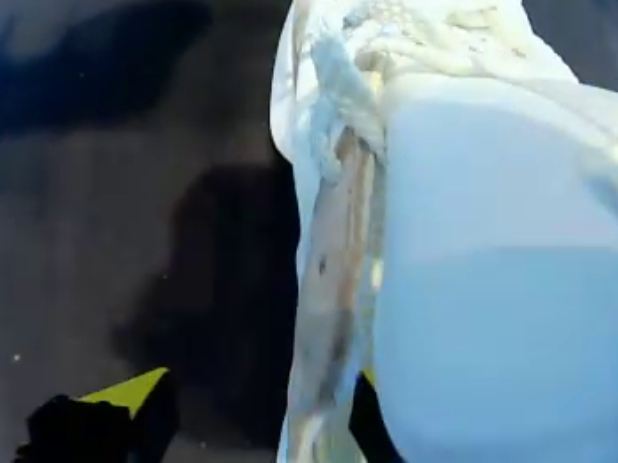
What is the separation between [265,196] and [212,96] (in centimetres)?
5.5

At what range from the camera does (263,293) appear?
165mm

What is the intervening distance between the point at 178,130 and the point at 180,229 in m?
0.048

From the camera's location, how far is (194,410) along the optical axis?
16.2 centimetres

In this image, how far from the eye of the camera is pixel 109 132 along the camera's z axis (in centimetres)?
16.4

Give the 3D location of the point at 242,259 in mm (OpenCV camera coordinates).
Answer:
(-30, 13, 165)

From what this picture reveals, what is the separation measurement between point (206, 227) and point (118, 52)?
11.0 centimetres

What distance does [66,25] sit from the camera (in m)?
0.165

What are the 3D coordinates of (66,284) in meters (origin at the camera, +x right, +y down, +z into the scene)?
(-0.122, 0.028, 0.161)

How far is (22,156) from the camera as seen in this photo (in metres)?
0.161

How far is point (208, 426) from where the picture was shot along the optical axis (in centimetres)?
16.2

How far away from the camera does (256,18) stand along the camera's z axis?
0.557ft

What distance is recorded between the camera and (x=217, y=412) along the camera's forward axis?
0.162 meters

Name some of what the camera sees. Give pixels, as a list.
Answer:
- shoe [501,242]

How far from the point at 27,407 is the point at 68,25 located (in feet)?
0.758
